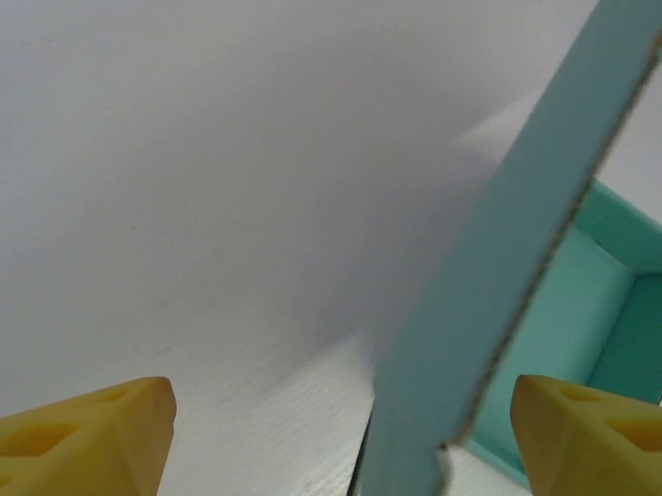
The spot at pixel (558, 413) or the spot at pixel (288, 199): which one is nearer the camera?

The spot at pixel (558, 413)

Depth estimate for the spot at pixel (370, 52), please. [metres]

0.247 meters

Estimate how far from the lens the spot at pixel (204, 183) is. [metres]

0.218 meters

